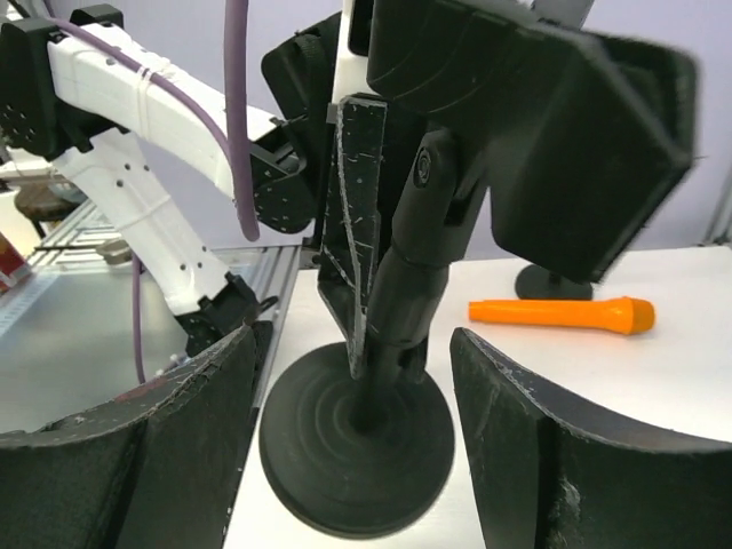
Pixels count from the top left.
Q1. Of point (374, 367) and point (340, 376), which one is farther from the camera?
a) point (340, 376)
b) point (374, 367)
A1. a

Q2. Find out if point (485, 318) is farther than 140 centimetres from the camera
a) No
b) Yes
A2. a

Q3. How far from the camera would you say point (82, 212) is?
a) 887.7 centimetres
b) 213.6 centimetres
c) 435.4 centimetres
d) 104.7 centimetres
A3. d

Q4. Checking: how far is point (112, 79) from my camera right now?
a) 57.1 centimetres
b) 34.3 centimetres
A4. b

